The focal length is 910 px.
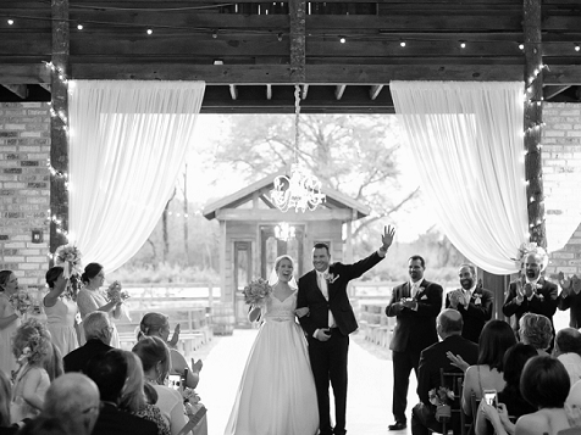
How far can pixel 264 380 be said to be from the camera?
318 inches

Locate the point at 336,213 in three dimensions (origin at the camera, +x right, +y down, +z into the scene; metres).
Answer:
(1.05, -0.08, 20.82)

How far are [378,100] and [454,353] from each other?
5.62 m

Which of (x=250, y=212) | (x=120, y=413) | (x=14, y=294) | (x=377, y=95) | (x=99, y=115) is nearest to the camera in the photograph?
(x=120, y=413)

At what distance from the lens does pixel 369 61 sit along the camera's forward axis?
32.1 ft

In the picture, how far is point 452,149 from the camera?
31.6ft

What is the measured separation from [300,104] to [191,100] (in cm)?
224

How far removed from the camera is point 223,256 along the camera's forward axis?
21.6 m

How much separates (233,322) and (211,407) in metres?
11.7

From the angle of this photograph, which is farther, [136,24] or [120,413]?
[136,24]

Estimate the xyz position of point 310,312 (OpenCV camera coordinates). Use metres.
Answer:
(0.18, 0.87, 8.29)

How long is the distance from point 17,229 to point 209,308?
36.6 ft

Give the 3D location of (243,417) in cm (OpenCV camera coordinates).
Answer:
(-42, 179, 812)

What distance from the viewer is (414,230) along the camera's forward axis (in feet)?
93.9

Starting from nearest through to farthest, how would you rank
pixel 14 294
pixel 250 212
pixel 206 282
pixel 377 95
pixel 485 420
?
pixel 485 420 → pixel 14 294 → pixel 377 95 → pixel 250 212 → pixel 206 282

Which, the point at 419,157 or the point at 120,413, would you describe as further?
the point at 419,157

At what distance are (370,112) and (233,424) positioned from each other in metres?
5.21

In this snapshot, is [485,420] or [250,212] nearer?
[485,420]

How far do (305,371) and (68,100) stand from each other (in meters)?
3.84

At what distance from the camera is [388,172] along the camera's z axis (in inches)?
1088

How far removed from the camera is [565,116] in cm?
1121

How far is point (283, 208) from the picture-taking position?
68.3 feet

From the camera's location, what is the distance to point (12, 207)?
10580 mm
